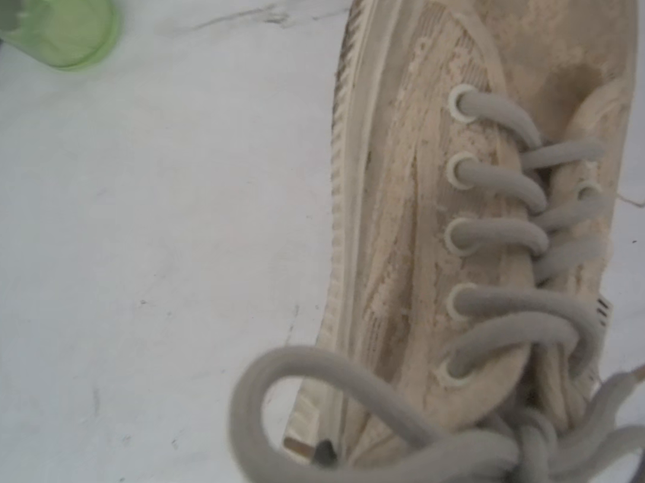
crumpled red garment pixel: not found
closer: the shoe seen at <520, 67> or the spot at <64, 346>: the shoe seen at <520, 67>
the spot at <173, 202> distance from lens: 10 inches
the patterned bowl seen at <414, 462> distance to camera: patterned bowl not found
